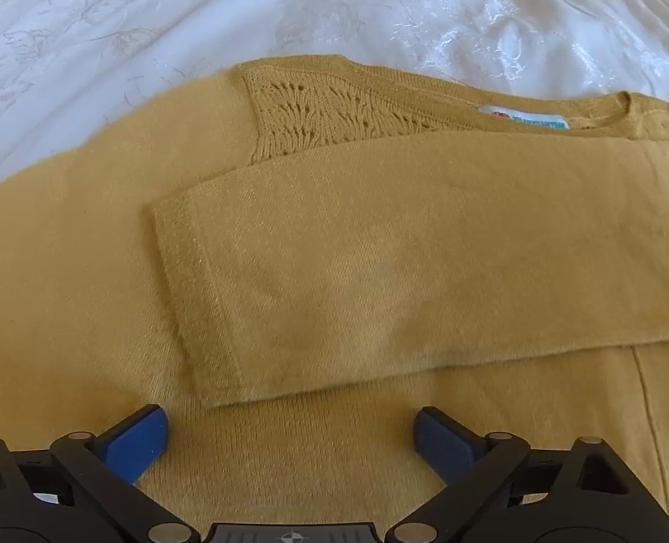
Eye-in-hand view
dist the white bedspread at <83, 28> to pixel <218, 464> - 31.1cm
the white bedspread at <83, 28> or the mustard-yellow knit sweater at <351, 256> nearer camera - The mustard-yellow knit sweater
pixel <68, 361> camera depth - 12.9cm
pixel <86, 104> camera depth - 19.1cm
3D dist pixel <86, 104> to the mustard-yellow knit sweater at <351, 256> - 17.3cm
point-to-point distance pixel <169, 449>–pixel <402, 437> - 8.0cm
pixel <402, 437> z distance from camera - 13.2cm
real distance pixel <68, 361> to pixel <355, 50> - 21.3cm
